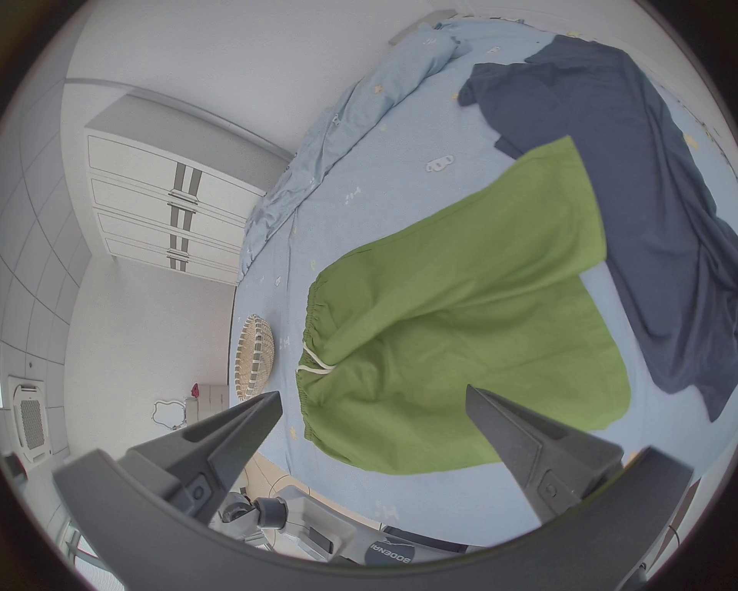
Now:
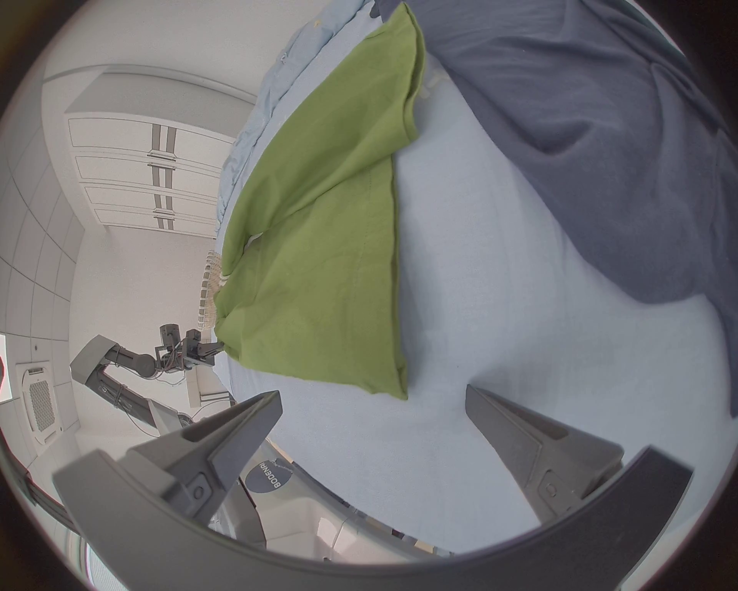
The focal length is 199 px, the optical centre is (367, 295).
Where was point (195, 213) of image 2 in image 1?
[212, 259]
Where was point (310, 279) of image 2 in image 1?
hidden
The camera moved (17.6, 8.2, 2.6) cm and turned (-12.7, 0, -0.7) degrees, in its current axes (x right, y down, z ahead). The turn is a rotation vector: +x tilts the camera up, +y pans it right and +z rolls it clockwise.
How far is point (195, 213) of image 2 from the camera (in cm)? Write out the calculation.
In image 1: (212, 259)
Lens distortion: too large to triangulate
Depth ≈ 155.7 cm
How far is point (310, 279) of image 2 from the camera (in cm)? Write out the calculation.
In image 1: hidden, so can't triangulate
Depth ≈ 15.6 cm
